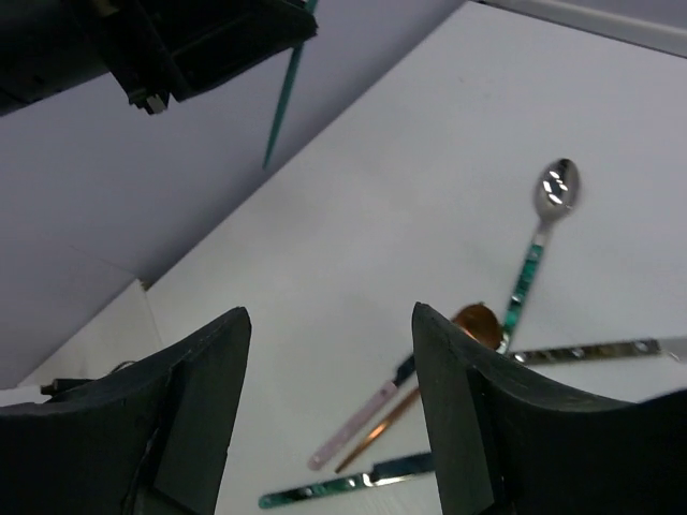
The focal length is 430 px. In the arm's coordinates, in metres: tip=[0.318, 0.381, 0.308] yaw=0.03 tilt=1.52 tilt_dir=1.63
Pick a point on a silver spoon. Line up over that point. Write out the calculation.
Silver spoon: pixel (556, 185)
Going straight down, the gripper lands at: (483, 463)
Gap right in the picture ~ 0.124 m
Gap up in the picture ~ 0.234 m
Picture right, in the arm's axes = (cos(yaw), sin(yaw)) = (cos(0.03), sin(0.03)) = (1.000, 0.030)
Picture up, in the arm's axes = (-sin(yaw), cos(yaw)) = (-0.030, 1.000)
Move = gap right * picture right + gap up * picture up = 0.124 * (1.000, 0.030) + 0.234 * (-0.030, 1.000) = (0.117, 0.238) m
Goal = tip + move = (0.318, 0.381) + (0.117, 0.238) = (0.435, 0.619) m
Length of the move = sqrt(0.117**2 + 0.238**2) = 0.265 m
Lined up before the move (within 0.02 m)? 0.265 >= 0.02, so no
